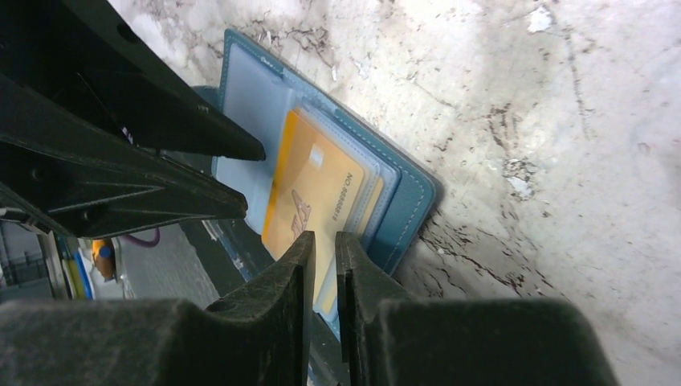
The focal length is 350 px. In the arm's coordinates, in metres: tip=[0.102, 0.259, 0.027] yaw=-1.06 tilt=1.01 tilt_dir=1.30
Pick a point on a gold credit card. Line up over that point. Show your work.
Gold credit card: pixel (318, 174)
Where the gripper would land: (357, 228)
Offset right in the picture ≈ -0.014 m
Offset up in the picture ≈ 0.024 m
Picture right, in the arm's axes = (cos(yaw), sin(yaw)) = (cos(-1.06), sin(-1.06)) = (0.489, -0.872)
Picture up, in the arm's axes = (-sin(yaw), cos(yaw)) = (0.872, 0.489)
Move = offset right × picture right + offset up × picture up = -0.014 × (0.489, -0.872) + 0.024 × (0.872, 0.489) = (0.014, 0.024) m
New position = tip + move = (0.102, 0.259) + (0.014, 0.024) = (0.116, 0.283) m
Distance to move = √(0.014² + 0.024²) = 0.028 m
Lined up before moving (within 0.02 m)? 0.028 ≥ 0.02, so no
